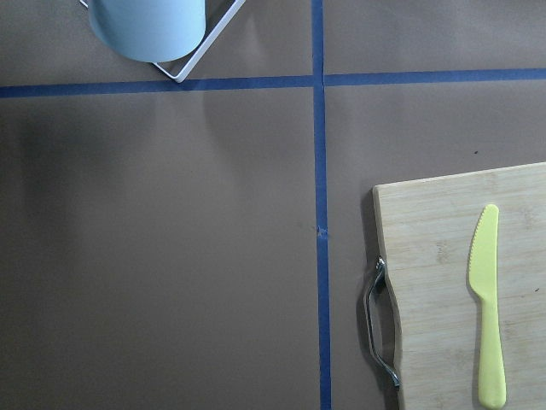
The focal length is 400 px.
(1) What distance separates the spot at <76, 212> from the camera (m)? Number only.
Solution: 0.343
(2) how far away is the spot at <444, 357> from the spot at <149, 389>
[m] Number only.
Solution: 0.254
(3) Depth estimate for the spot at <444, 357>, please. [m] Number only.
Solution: 0.332
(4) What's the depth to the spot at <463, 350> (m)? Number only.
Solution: 0.331
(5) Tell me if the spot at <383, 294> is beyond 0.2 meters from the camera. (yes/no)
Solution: Yes.
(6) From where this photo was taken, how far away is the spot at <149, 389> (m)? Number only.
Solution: 0.347
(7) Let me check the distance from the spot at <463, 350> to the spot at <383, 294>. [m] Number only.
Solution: 0.079
